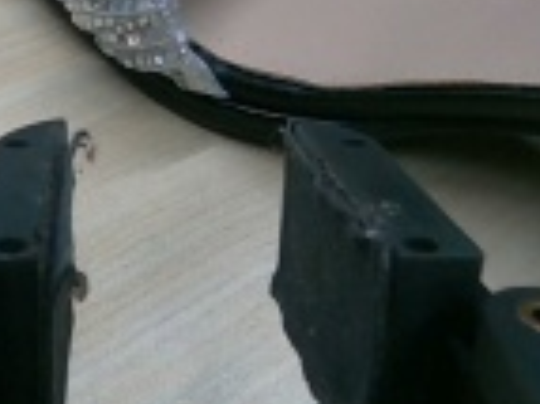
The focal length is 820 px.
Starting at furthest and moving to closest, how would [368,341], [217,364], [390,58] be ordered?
[390,58] > [217,364] > [368,341]

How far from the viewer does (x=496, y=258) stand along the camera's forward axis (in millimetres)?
168

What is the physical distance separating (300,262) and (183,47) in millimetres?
87

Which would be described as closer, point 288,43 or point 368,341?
point 368,341

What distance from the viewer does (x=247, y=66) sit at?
17.7 centimetres

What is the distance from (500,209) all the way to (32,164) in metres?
0.117

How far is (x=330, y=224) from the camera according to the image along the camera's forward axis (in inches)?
3.42

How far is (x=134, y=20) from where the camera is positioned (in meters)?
0.167

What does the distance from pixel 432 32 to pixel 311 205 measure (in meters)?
0.096

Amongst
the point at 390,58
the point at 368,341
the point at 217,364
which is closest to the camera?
the point at 368,341

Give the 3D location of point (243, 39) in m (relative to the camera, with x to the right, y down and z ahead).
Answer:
(-0.006, -0.037, 0.185)

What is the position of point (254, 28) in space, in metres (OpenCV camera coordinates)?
(-0.004, -0.040, 0.188)

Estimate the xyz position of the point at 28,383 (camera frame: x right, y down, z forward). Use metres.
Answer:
(-0.021, 0.016, 0.072)

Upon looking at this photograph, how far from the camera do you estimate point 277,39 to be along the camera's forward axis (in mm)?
184

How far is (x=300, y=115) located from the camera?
170 millimetres

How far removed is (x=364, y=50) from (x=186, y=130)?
0.134 ft

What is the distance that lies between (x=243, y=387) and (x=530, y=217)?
7.2cm

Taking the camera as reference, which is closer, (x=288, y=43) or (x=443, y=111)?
(x=443, y=111)

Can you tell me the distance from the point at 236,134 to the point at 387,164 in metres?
0.089

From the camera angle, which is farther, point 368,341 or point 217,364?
point 217,364

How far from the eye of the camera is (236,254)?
15.9 cm

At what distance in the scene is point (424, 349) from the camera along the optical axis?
0.077 metres

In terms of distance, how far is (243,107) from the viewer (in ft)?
0.566
